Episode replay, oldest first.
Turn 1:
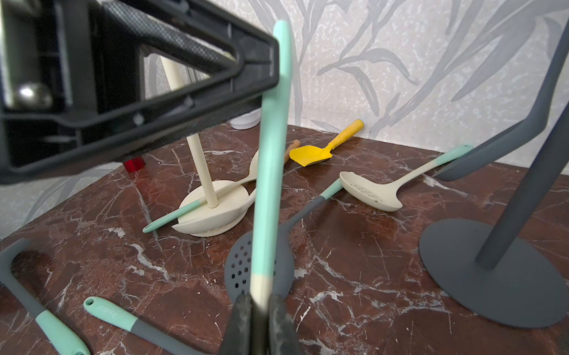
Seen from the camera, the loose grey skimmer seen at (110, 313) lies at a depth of 0.288m.
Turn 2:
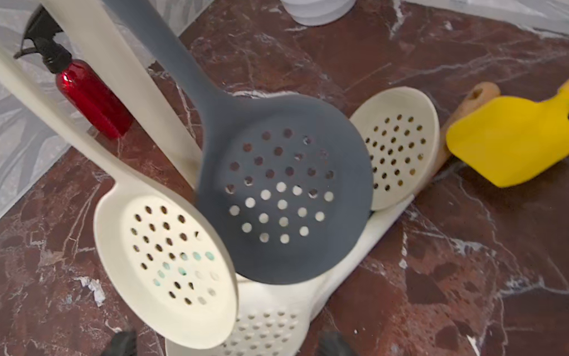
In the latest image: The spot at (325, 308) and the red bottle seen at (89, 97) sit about 0.354m from each other.
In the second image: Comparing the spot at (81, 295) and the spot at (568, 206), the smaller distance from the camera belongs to the spot at (568, 206).
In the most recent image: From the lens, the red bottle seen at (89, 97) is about 0.436m away.
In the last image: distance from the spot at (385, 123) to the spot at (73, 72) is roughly 0.356m
